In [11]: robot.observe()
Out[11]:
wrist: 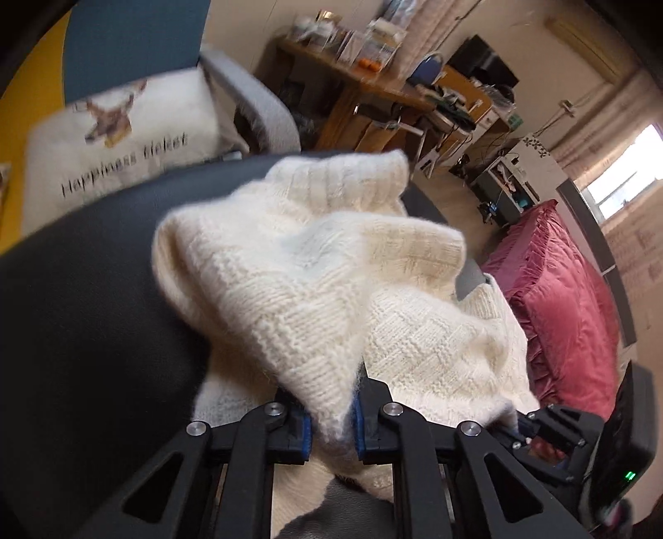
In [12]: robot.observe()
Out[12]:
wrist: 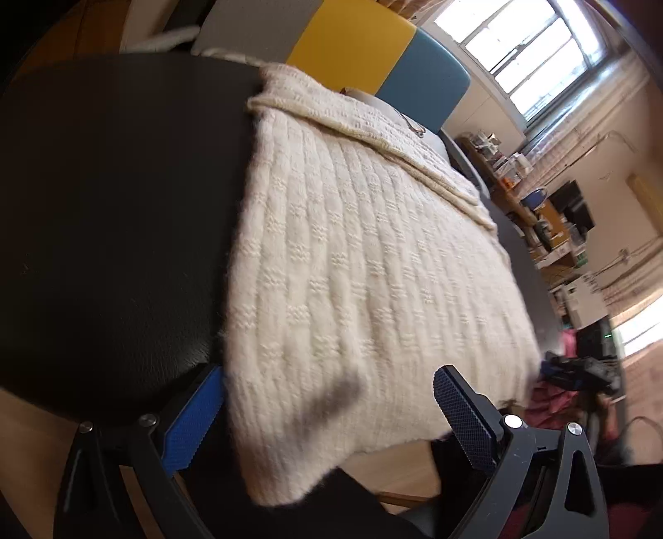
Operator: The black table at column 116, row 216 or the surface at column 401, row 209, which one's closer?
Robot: The black table at column 116, row 216
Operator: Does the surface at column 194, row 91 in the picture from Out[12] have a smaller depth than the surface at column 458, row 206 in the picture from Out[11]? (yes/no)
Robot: Yes
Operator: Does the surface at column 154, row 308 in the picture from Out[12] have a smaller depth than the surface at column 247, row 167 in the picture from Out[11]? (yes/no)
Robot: Yes
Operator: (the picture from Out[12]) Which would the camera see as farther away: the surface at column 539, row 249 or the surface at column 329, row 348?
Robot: The surface at column 539, row 249
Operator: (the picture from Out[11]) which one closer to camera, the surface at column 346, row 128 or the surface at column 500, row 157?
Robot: The surface at column 346, row 128
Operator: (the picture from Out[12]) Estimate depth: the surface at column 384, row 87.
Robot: Around 75.2 centimeters
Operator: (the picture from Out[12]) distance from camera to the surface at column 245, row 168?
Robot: Around 16.8 centimeters
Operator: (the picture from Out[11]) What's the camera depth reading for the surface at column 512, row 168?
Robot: Around 164.9 centimeters
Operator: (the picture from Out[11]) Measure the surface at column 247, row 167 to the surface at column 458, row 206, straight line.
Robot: Around 184.7 centimeters
